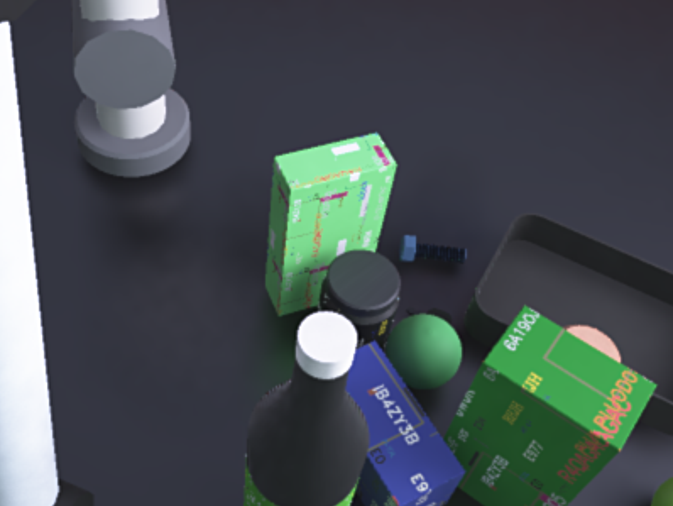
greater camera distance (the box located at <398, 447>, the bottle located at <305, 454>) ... the box
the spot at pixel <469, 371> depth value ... 75 cm
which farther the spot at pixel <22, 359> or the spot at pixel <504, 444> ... the spot at pixel <504, 444>
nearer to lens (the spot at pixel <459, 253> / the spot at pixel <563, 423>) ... the spot at pixel <563, 423>
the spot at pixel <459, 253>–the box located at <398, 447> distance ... 26 cm
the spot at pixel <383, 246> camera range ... 83 cm
